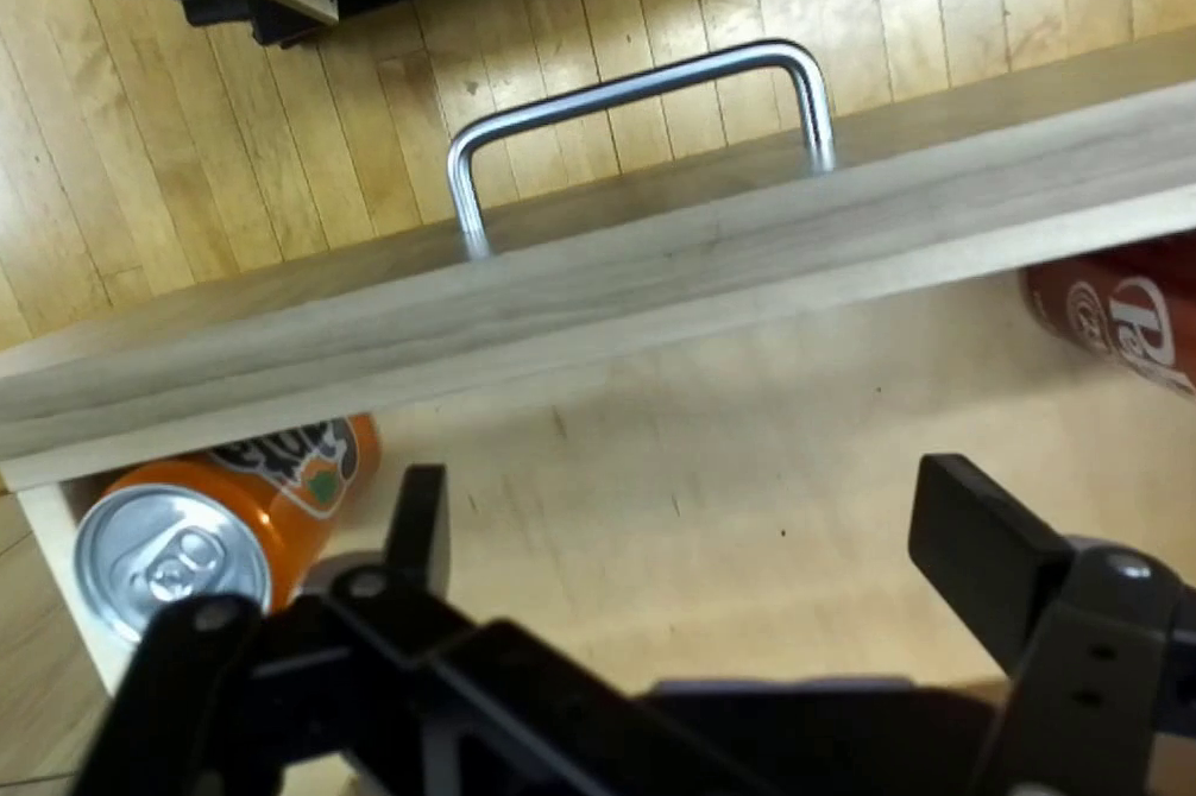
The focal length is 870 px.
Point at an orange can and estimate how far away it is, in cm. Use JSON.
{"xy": [243, 513], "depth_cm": 22.2}
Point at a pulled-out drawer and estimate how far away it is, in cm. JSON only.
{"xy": [702, 441], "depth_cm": 31.0}
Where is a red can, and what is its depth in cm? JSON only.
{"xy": [1164, 315], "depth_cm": 20.7}
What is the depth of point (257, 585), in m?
0.226
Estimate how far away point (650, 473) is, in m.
0.316
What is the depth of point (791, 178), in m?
0.182
